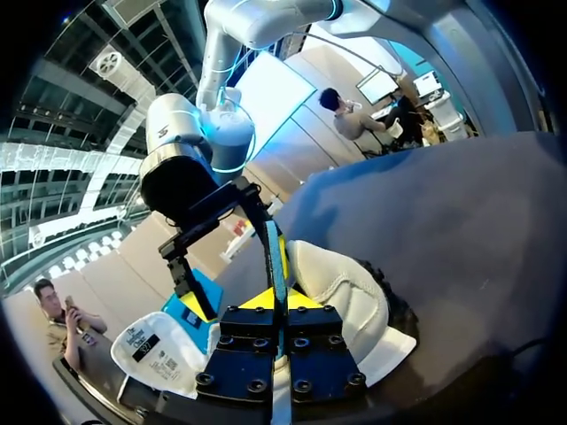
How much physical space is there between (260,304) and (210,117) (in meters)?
0.332

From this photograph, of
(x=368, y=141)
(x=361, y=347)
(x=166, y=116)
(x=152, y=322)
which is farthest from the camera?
(x=368, y=141)

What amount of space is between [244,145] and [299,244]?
0.902 feet

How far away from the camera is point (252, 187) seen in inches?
7.30

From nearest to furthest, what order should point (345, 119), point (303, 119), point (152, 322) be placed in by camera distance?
point (152, 322) < point (345, 119) < point (303, 119)

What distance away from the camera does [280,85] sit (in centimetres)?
139.5

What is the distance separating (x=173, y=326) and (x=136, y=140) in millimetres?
5929

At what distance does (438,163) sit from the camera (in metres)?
0.210

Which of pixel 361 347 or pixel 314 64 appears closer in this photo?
pixel 361 347

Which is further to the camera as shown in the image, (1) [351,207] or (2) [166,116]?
(1) [351,207]

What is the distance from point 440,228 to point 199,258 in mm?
2754

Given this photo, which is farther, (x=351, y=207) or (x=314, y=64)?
(x=314, y=64)

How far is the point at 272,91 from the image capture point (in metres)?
1.450

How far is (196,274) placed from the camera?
59.9 centimetres

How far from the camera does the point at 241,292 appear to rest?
491mm

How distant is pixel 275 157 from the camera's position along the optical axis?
2118 mm

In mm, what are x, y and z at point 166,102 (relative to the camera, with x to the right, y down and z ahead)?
(-196, -194, 228)

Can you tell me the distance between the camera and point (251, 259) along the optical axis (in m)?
0.674

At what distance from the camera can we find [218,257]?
8.216 ft

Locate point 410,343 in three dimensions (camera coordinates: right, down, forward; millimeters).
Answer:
(98, 96, 92)

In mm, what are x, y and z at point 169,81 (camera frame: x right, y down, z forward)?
(-2938, -3553, 3255)

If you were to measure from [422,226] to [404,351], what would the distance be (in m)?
0.146

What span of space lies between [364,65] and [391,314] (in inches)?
115.48
